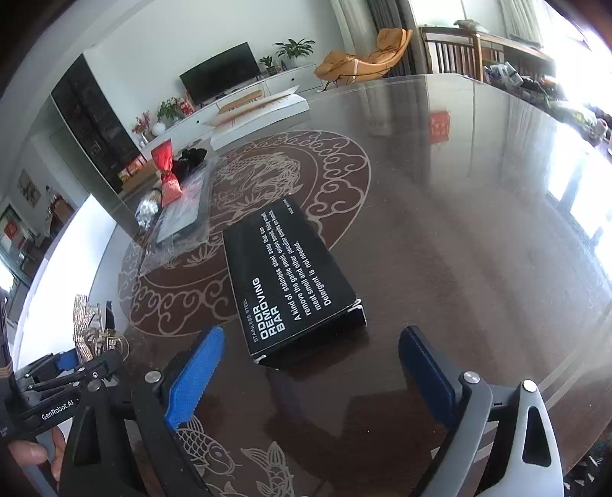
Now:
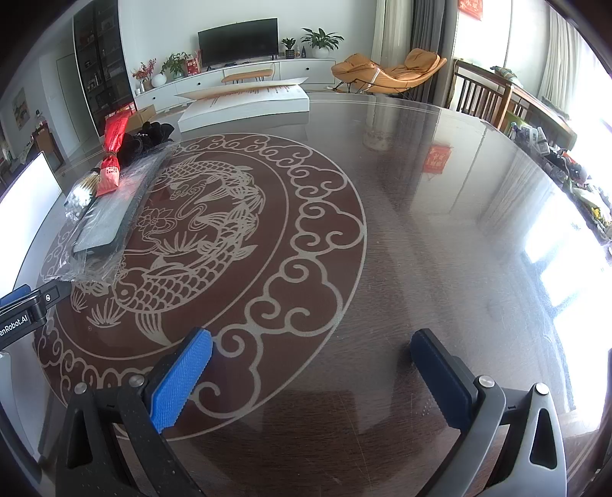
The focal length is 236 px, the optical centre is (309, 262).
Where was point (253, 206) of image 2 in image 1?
[293, 168]
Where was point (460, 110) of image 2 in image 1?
[442, 72]
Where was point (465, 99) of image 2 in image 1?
[443, 61]
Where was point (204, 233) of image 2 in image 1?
[265, 189]
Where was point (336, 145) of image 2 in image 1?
[336, 124]
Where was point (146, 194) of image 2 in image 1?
[210, 188]
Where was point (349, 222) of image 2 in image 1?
[356, 158]
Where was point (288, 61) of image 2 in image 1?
[273, 77]
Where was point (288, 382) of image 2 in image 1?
[342, 235]
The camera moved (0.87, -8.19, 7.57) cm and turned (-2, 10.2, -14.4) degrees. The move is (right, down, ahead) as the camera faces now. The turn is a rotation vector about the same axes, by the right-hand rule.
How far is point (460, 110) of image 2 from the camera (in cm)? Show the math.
In image 1: (442, 72)
Lens distortion: too large to triangulate
Depth by eye ≈ 154.2 cm
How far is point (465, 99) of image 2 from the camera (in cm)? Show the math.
In image 1: (443, 61)
Lens distortion: too large to triangulate
Depth by eye ≈ 142.4 cm
